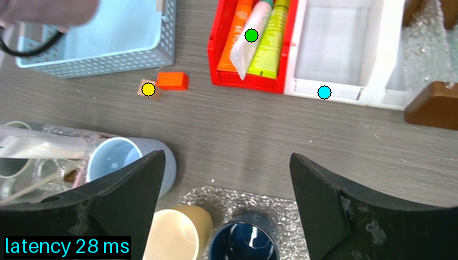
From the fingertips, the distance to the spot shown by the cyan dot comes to 25.0cm.
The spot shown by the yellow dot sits 32.0cm from the gripper's fingertips.
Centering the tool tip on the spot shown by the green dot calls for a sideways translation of 3.5cm to the right.
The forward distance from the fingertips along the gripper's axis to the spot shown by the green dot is 25.8cm.
